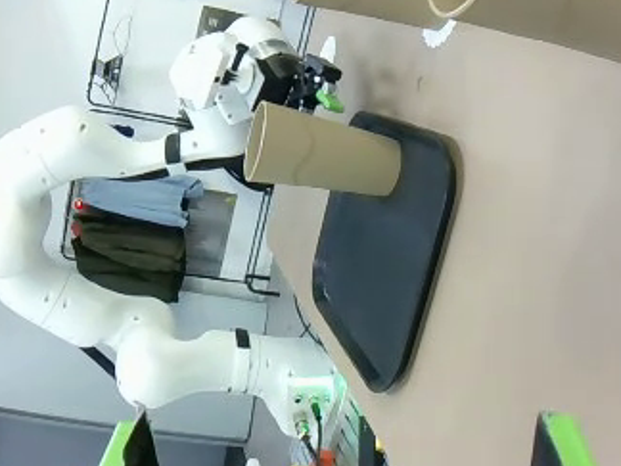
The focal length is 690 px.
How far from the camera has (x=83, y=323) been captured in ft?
3.56

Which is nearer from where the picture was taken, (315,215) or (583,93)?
(583,93)

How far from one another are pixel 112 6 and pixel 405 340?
4.08m

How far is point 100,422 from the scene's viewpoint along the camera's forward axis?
15.934 feet

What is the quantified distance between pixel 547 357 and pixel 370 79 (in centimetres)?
53.4

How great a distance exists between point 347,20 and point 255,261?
12.561 ft

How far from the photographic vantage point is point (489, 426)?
0.50m

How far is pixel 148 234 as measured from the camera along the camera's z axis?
4.24 metres

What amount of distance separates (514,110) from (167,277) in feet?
12.60

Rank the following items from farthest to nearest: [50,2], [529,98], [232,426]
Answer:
[232,426], [50,2], [529,98]

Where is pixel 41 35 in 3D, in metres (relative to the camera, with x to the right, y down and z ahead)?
(-1.741, -1.272, 4.138)

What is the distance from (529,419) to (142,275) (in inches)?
153.28

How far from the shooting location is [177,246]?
4262 millimetres

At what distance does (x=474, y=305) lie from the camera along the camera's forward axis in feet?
1.83

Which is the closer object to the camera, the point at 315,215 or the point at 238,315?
the point at 315,215

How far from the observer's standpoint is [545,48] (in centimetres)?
50.8

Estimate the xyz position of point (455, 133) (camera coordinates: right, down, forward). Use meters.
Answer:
(0.136, -0.094, 0.639)

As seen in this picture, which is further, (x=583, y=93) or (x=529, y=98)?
(x=529, y=98)

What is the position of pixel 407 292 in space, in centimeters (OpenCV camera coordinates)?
(9.5, 5.8, 67.5)

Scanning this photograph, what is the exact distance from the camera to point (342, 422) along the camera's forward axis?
1157 millimetres

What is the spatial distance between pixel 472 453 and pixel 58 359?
4.61 meters

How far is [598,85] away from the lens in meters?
0.44

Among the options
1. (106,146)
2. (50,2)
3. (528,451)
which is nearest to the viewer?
(528,451)
